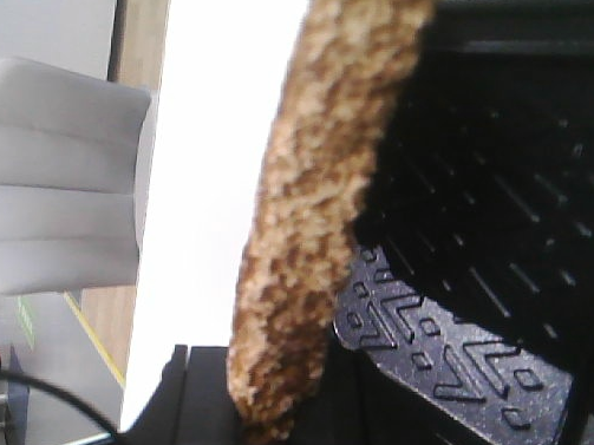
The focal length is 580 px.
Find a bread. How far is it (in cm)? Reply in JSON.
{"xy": [356, 51], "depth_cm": 7.4}
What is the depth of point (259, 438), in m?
0.09
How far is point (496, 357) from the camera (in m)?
0.16
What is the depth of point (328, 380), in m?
0.10
